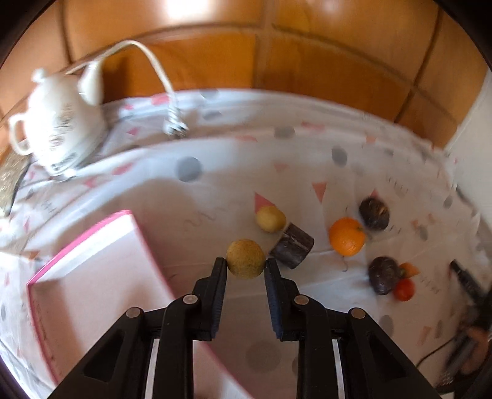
If this photo were rotated 90 degrees counterclockwise, would the small tan ball-shaped fruit @ 245,257 be below or above the orange @ 347,237? Answer in JSON. -> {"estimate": "below"}
After the wrist spins the camera 360 degrees about its viewing axis, where does the pink-edged box @ 108,272 appear, right or left? Answer in JSON. -> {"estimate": "left"}
If the small tan ball-shaped fruit @ 245,257 and the orange @ 347,237 were accidentally swapped, on which side of the small tan ball-shaped fruit @ 245,257 would the orange @ 347,237 then be, left or right? Answer in JSON. -> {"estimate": "left"}
To centre the pink-edged box @ 108,272 in the shot, which way should the camera pan, left or right? Answer in JSON. -> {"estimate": "left"}
